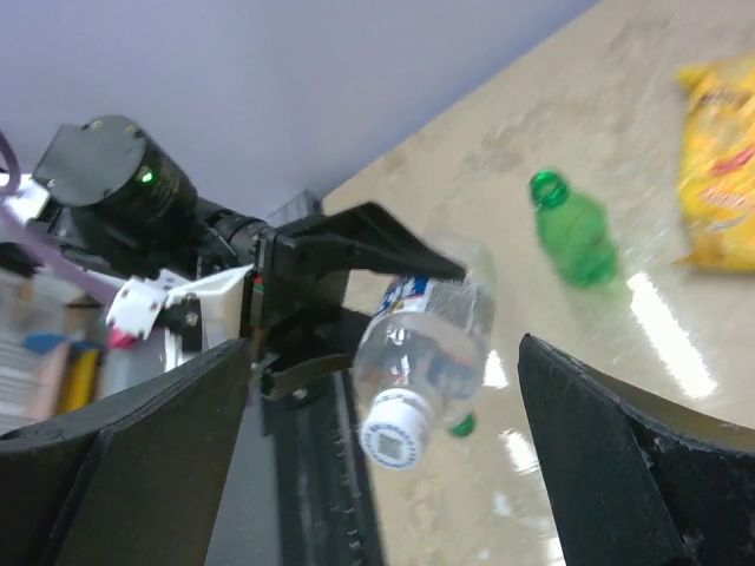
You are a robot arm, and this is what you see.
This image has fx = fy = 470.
Query: Which of these two is farther away from the gripper's fingertips: the green bottle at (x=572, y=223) or the yellow snack packet? Format: JSON
Result: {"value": "yellow snack packet"}
Query: I need the white cap at (x=394, y=433) at the green bottle. Do I move it left or right in the picture? Format: JSON
Result: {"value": "right"}
Query: Does the yellow snack packet need to move down or up in the image so that it reaches the white cap at (x=394, y=433)? Format: JSON
Result: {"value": "down"}
